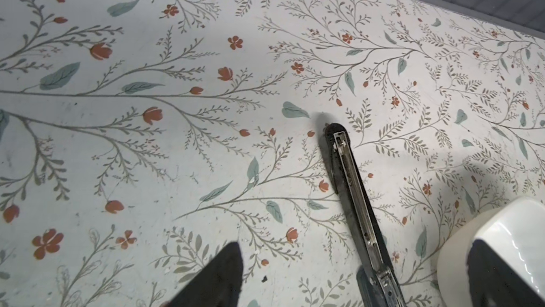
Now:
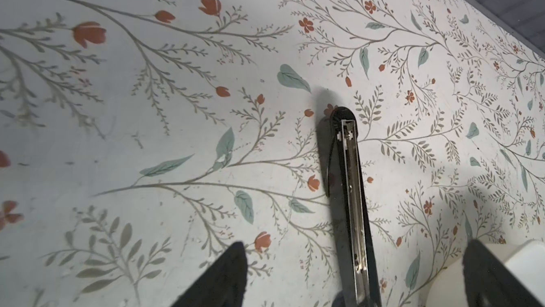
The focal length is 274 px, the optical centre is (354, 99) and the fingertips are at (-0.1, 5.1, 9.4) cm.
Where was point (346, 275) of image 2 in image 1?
[361, 252]
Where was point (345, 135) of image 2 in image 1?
[339, 144]
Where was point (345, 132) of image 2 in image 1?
[338, 142]
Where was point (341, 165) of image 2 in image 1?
[341, 168]
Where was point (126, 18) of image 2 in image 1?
[172, 98]
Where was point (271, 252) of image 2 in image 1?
[300, 242]
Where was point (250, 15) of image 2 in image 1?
[254, 72]
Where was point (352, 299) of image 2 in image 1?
[370, 269]
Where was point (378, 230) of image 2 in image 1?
[384, 214]
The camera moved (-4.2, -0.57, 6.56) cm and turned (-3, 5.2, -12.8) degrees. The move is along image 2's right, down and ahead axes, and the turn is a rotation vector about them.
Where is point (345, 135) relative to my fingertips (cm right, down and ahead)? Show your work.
Match in image 1: (339, 144)
Lens distortion: small
Without the rotation = (339, 144) rotated by (3, -5.2, 12.8) degrees = (306, 123)
Shift in x = 306 - 345 = -39 px
Pixels from centre = 306 - 354 = -48 px
Depth = (focal length * move right - pixels from centre * move ahead) / shift = (274 * (-4.2) - (-48) * 6.56) / (-39) = (-1150.8 - (-314.88)) / (-39) = -835.92 / (-39) = 21.4 cm
Right of the camera ≈ -0.7 cm
Down from the camera ≈ 2.6 cm
Offset = (right, down, depth) - fingertips = (-0.7, 2.6, 21.4) - (-0.1, 5.1, 9.4) = (-0.6, -2.5, 12.0) cm
Between the fingers? no
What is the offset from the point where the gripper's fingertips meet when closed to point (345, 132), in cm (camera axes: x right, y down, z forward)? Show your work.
Match in image 1: (338, 142)
Lens distortion: small
Without the rotation = (338, 142) rotated by (3, -5.2, 12.8) degrees = (306, 121)
Shift in x = 306 - 345 = -39 px
Pixels from centre = 306 - 354 = -48 px
Depth = (focal length * move right - pixels from centre * move ahead) / shift = (274 * (-4.2) - (-48) * 6.56) / (-39) = (-1150.8 - (-314.88)) / (-39) = -835.92 / (-39) = 21.4 cm
Right of the camera ≈ -0.7 cm
Down from the camera ≈ 2.4 cm
Offset = (right, down, depth) - fingertips = (-0.7, 2.4, 21.4) - (-0.1, 5.1, 9.4) = (-0.6, -2.7, 12.0) cm
Between the fingers? no
